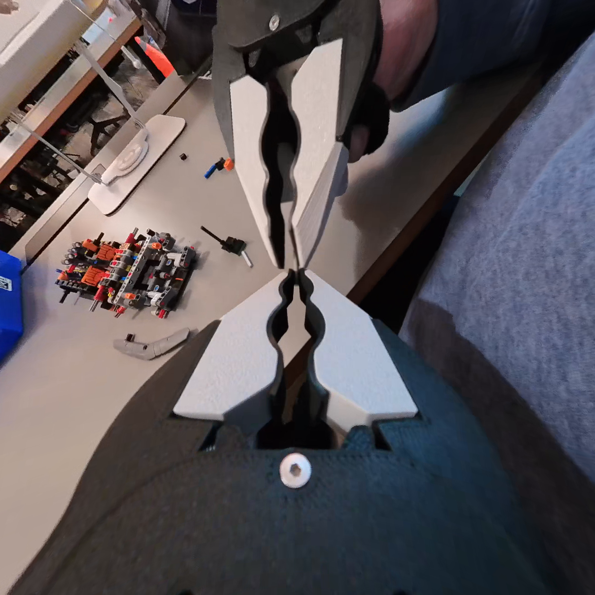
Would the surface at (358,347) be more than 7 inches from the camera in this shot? no
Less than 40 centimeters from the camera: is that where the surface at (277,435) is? yes
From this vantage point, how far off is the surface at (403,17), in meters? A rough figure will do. I'd estimate 0.14 meters.
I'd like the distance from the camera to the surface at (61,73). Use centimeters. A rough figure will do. 245 centimeters.
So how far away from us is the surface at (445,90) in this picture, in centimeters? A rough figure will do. The depth is 23 centimeters.
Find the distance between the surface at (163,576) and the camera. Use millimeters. Roughly 38 millimeters.
